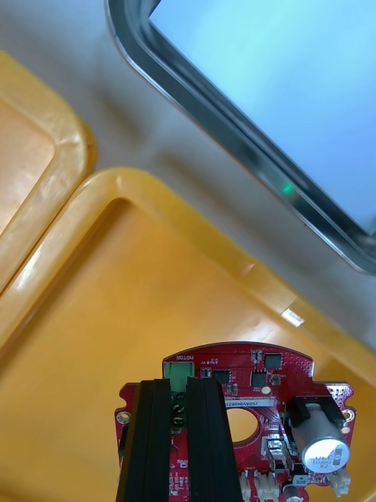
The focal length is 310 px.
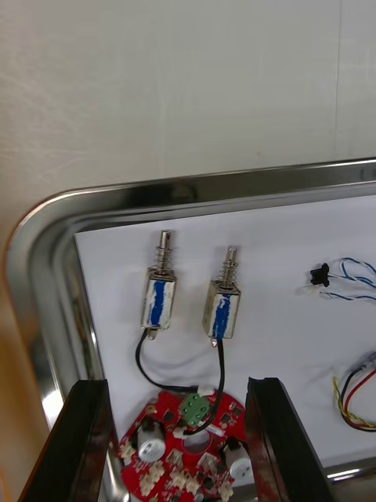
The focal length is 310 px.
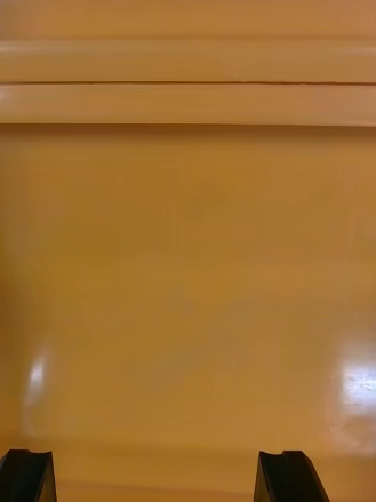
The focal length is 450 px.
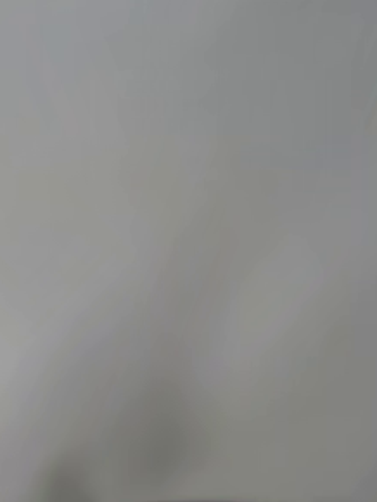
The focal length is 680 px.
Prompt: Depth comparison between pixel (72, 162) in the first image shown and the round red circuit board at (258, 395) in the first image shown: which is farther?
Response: pixel (72, 162) in the first image shown

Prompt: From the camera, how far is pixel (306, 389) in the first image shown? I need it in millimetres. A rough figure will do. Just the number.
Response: 121

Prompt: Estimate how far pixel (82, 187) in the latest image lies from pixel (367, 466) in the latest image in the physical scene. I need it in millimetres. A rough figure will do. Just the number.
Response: 73

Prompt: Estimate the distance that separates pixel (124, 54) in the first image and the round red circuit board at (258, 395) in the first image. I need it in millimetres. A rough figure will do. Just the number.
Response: 195

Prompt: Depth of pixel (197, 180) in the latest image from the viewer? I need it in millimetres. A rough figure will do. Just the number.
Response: 111

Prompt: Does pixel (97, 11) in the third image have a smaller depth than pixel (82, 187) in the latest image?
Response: No.

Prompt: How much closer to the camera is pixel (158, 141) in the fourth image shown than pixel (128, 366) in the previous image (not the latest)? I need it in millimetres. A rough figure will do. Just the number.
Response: 187

